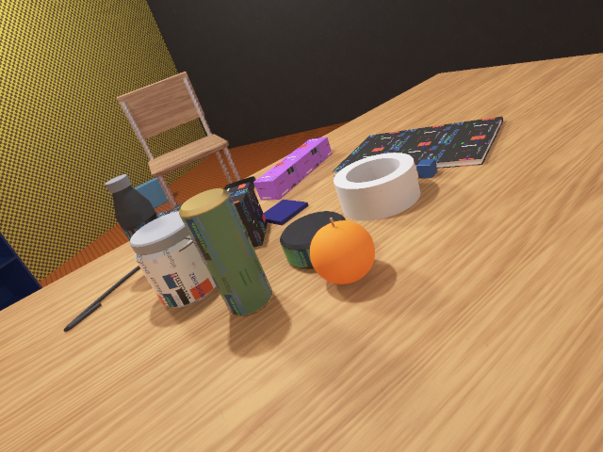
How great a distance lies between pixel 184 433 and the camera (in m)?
0.328

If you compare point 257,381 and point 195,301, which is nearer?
point 257,381

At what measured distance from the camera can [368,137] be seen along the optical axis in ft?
2.677

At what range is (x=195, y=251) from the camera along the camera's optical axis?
47.9 centimetres

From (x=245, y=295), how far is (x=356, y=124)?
0.660 meters

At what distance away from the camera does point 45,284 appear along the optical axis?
8.257 ft

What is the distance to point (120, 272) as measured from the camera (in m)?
0.657

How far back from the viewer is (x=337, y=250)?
15.60 inches

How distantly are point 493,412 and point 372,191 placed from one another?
0.303 meters

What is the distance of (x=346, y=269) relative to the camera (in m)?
0.399

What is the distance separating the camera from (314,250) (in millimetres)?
414

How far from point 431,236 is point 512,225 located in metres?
0.083

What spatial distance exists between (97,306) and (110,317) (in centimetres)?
4.8

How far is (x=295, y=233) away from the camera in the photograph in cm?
49.6

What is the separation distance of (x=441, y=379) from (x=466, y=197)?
280 mm

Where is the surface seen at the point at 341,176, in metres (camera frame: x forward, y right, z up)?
(0.574, 0.057, 0.070)

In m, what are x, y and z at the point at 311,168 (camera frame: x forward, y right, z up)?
(0.780, 0.019, 0.111)

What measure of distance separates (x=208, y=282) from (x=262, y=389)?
0.187m

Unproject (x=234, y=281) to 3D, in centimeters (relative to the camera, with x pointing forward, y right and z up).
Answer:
(41.4, -6.9, -5.6)

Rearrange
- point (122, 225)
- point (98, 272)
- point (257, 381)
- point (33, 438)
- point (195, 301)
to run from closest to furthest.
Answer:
point (257, 381) < point (33, 438) < point (195, 301) < point (122, 225) < point (98, 272)

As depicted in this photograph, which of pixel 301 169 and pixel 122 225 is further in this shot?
pixel 301 169

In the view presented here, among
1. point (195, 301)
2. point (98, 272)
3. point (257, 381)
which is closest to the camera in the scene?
point (257, 381)

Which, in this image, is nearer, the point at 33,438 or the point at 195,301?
the point at 33,438
